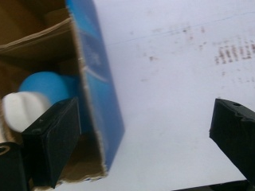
### From the blue bottle at pixel column 44, row 85, how far is the spot at pixel column 176, row 122? I need it in millimeters. No need to be exact. Answer in a sentence.
The distance is about 243 millimetres.

### From this vantage point, how far off is the spot at pixel column 176, row 122? I need it in millimeters. No need to be exact. Answer in a sentence.
That's 322 millimetres.

### Please tell me the depth of the spot at pixel column 226, row 60 as seen from the camera. I need it in millimeters. No need to be exact. Answer in a sentence.
The depth is 307 millimetres.

### Estimate the camera's range to the blue bottle at pixel column 44, row 85. I need it in millimeters. No need to be exact. Answer in a sentence.
I'd say 155 millimetres.

### Report the depth value at the white cap at pixel column 20, row 109. I need it in millimeters. No need to be exact. Tell me briefly.
Depth: 127 millimetres.

### i need the depth for the spot at pixel column 150, row 153
I need it in millimeters. No need to be exact. Answer in a sentence.
I'd say 331 millimetres.

